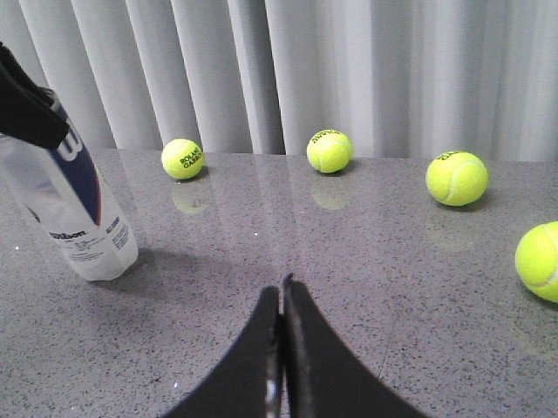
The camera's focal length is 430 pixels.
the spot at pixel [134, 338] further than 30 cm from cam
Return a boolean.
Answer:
true
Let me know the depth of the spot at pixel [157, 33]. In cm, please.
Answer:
78.6 cm
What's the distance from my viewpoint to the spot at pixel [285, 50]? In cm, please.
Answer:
69.8 cm
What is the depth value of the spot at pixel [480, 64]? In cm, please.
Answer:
61.4 cm
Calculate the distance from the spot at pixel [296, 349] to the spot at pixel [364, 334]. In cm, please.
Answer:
29.7 cm
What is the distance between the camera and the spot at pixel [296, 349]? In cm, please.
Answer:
8.5 cm
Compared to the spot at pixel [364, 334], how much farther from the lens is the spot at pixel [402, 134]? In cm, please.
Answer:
35.6 cm
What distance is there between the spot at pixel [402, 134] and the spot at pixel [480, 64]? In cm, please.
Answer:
15.5 cm
